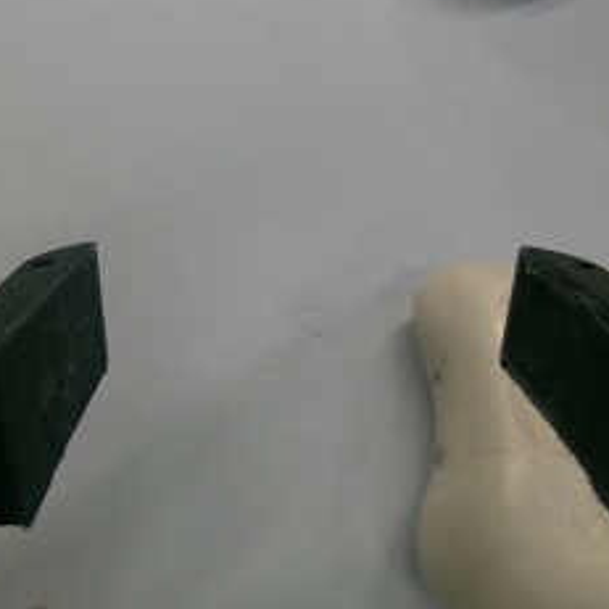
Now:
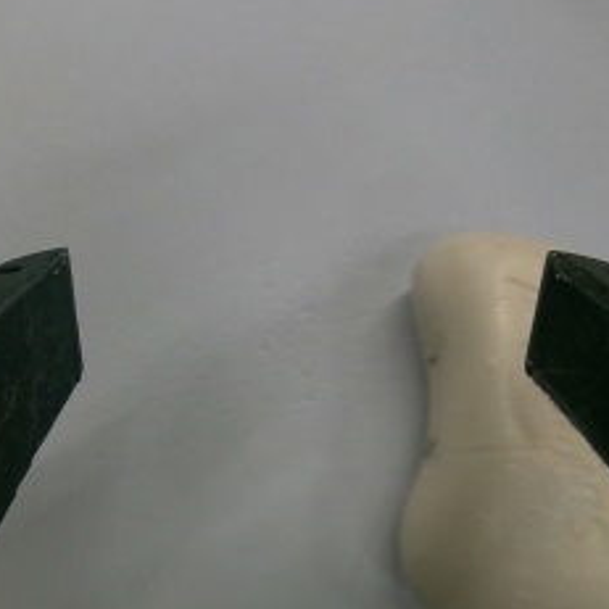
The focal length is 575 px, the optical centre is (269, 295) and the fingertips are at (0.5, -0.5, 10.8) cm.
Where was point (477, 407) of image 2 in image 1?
[482, 414]
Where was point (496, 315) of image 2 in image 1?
[494, 331]
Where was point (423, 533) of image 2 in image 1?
[438, 531]
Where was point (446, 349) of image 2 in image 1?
[449, 365]
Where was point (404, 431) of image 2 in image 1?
[414, 445]
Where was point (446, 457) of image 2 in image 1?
[456, 461]
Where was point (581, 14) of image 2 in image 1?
[548, 81]
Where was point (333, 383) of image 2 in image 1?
[345, 403]
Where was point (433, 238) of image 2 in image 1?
[430, 271]
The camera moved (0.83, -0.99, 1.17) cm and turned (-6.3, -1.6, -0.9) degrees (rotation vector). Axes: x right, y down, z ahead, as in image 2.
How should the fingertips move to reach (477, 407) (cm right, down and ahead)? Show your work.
Same point in image 1: (482, 414)
Lens distortion: small
Without the rotation = (482, 414) rotated by (6.3, 1.6, 0.9) degrees = (495, 354)
Shift in y = 354 - 407 = -53 px
Pixels from centre = 354 - 295 = 59 px
Depth = (focal length × move down - pixels from centre × move ahead) / shift = (575 × (-0.99) - 59 × 1.17) / (-53) = (-569.25 - 69.03) / (-53) = -638.28 / (-53) = 12.0 cm
Right of the camera = (x - centre x) × depth / focal length = (477 - 269) × 12.0 / 575 = 4.3 cm
Down from the camera = (y - centre y) × depth / focal length = (407 - 295) × 12.0 / 575 = 2.3 cm
Offset = (right, down, depth) - fingertips = (4.3, 2.3, 12.0) - (0.5, -0.5, 10.8) = (3.8, 2.8, 1.2) cm
Between the fingers? no
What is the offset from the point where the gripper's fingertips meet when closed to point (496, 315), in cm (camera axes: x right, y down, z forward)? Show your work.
Same point in image 1: (494, 331)
Lens distortion: small
Without the rotation = (494, 331) rotated by (6.3, 1.6, 0.9) degrees = (512, 271)
Shift in y = 271 - 315 = -44 px
Pixels from centre = 271 - 295 = -24 px
Depth = (focal length × move down - pixels from centre × move ahead) / shift = (575 × (-0.99) - (-24) × 1.17) / (-44) = (-569.25 - (-28.08)) / (-44) = -541.17 / (-44) = 12.3 cm
Right of the camera = (x - centre x) × depth / focal length = (496 - 269) × 12.3 / 575 = 4.9 cm
Down from the camera = (y - centre y) × depth / focal length = (315 - 295) × 12.3 / 575 = 0.4 cm
Offset = (right, down, depth) - fingertips = (4.9, 0.4, 12.3) - (0.5, -0.5, 10.8) = (4.4, 0.9, 1.5) cm
Between the fingers? maybe
